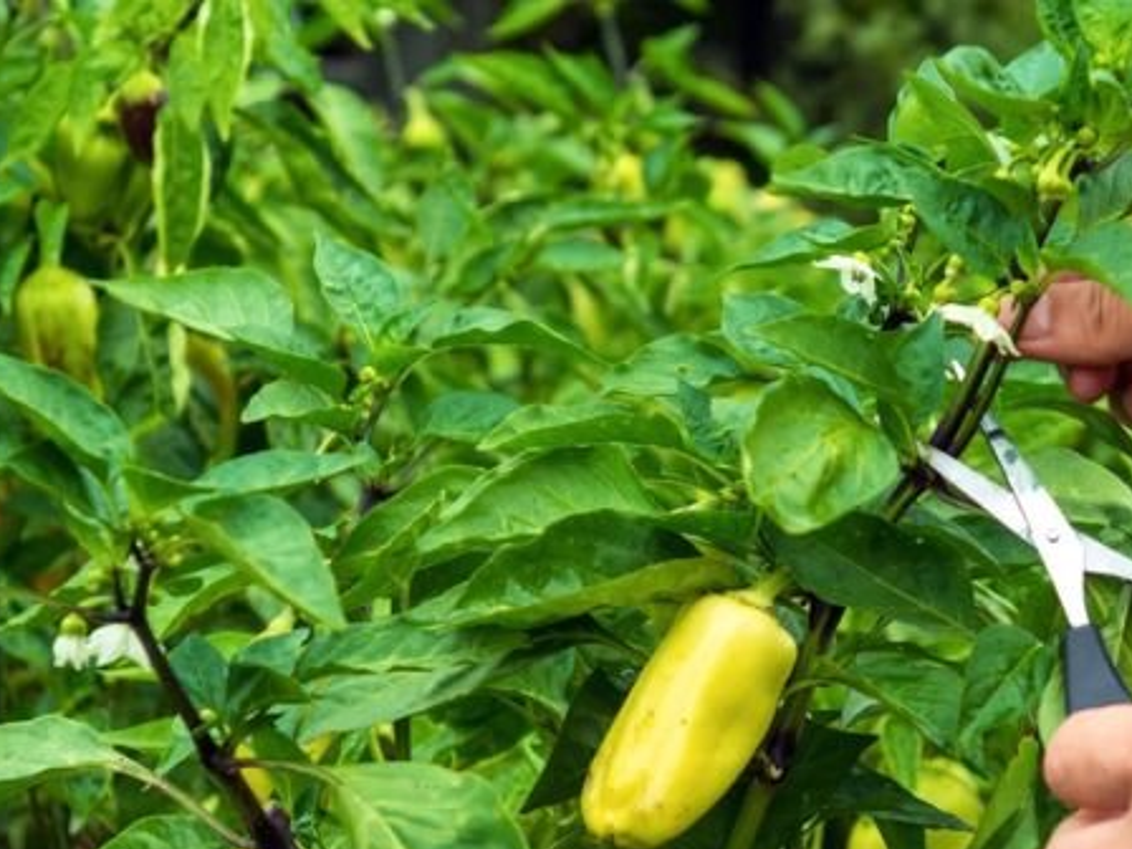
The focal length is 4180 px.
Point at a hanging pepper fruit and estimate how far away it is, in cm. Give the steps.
Pixel: (688, 721)
Opposite edges: (612, 842), (769, 600)
Size in pixels = sqrt((769 - 612)**2 + (842 - 600)**2) = 288 px
Physical size ~ 6.9 cm
Distance = focal length * physical size / size in pixels = 4180 * 6.9 / 288 = 100.1 cm
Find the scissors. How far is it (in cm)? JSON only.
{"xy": [1092, 559], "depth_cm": 103.4}
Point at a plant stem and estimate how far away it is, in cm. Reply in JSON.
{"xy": [200, 728], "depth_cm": 101.4}
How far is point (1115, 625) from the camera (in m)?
1.032
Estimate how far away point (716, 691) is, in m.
0.990
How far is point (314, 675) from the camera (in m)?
1.018
